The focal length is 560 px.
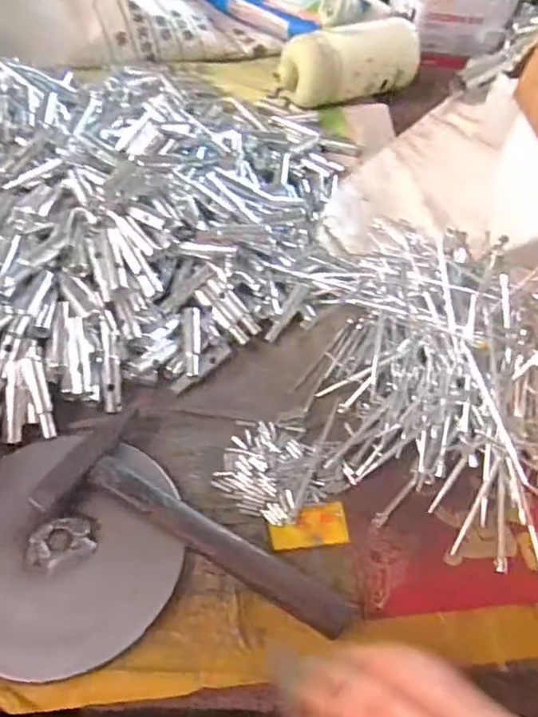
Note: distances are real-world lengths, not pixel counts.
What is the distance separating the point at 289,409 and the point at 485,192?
12.47 inches

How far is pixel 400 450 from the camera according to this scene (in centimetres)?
35.1

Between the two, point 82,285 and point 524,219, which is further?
point 524,219

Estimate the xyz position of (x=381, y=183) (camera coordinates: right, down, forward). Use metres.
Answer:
(0.107, -0.165, 0.530)

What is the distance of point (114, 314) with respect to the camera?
373mm

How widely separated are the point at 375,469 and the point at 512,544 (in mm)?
88

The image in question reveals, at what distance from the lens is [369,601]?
30.5 cm

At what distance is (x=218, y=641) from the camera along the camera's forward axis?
28.6cm

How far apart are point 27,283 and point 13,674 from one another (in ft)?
0.747

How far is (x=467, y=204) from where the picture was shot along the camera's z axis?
20.73 inches

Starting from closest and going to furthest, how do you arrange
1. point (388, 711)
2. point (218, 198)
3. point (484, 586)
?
1. point (388, 711)
2. point (484, 586)
3. point (218, 198)

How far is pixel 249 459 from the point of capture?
1.138 ft

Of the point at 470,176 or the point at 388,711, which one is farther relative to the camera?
the point at 470,176

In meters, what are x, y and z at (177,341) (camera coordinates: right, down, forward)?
(-0.062, -0.012, 0.382)

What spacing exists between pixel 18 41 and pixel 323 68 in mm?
313

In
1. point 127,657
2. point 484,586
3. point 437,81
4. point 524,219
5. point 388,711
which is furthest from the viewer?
point 437,81

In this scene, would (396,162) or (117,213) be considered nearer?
(117,213)

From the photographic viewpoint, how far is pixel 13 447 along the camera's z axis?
33.3cm

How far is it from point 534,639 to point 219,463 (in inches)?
7.77

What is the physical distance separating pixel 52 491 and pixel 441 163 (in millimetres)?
469

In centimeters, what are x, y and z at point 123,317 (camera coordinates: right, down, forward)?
(-9.7, -2.7, 37.4)

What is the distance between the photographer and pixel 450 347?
1.159 ft

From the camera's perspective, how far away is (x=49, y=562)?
29.2 cm
